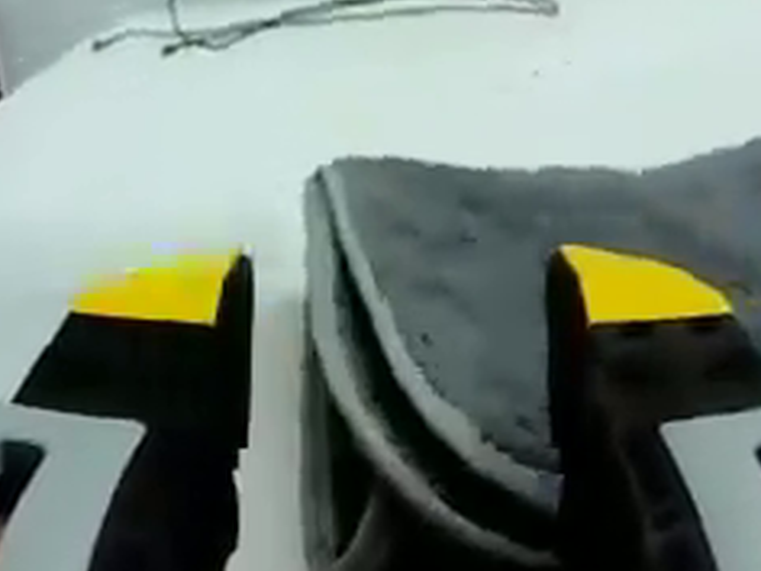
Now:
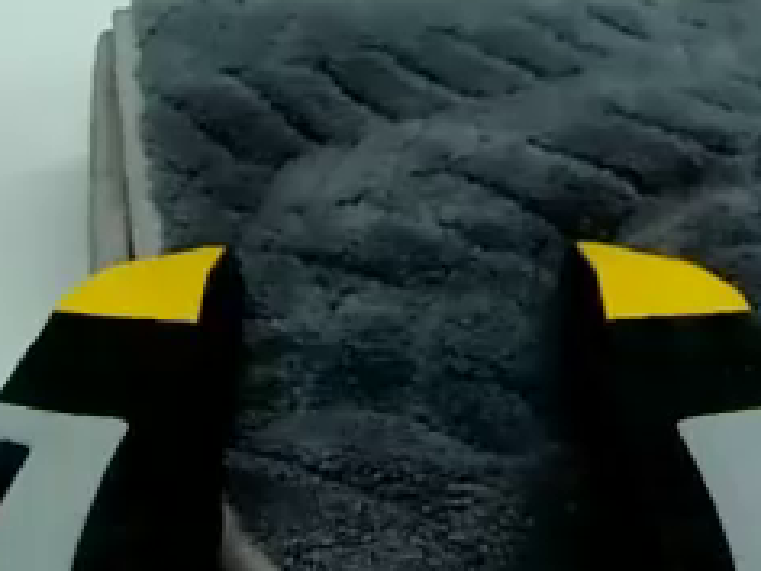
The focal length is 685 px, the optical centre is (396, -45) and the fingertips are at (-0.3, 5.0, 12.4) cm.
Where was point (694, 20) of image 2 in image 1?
[750, 190]
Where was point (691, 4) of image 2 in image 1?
[751, 178]
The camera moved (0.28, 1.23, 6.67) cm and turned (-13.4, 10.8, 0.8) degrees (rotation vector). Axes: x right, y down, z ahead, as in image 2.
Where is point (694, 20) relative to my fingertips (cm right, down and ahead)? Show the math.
In image 1: (750, 190)
Lens distortion: too large to triangulate
Depth ≈ 17.8 cm
Right of the camera ≈ 8.3 cm
Down from the camera ≈ 1.8 cm
Offset = (right, down, depth) - fingertips = (8.3, 1.8, 17.8) - (-0.3, 5.0, 12.4) = (8.6, -3.2, 5.4) cm
Between the fingers? no
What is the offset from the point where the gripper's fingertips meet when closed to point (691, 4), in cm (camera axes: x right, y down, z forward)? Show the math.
In image 1: (751, 178)
Lens distortion: too large to triangulate
Depth ≈ 18.6 cm
Right of the camera ≈ 8.6 cm
Down from the camera ≈ 1.4 cm
Offset = (right, down, depth) - fingertips = (8.6, 1.4, 18.6) - (-0.3, 5.0, 12.4) = (8.9, -3.6, 6.2) cm
Between the fingers? no
